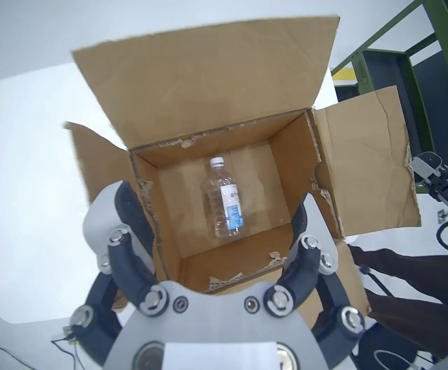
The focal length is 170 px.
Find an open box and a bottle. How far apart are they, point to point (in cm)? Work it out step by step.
Open box: pixel (206, 88), depth ≈ 20.6 cm
Bottle: pixel (226, 199), depth ≈ 34.2 cm
Offset in the image plane ≈ 15.2 cm
Depth offset = 34.2 - 20.6 = 13.6 cm
Total distance = sqrt(offset in the image plane^2 + depth offset^2) = sqrt(15.2^2 + 13.6^2) = 20.4 cm
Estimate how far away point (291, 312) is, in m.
0.05
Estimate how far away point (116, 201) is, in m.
0.09
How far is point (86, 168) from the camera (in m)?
0.13
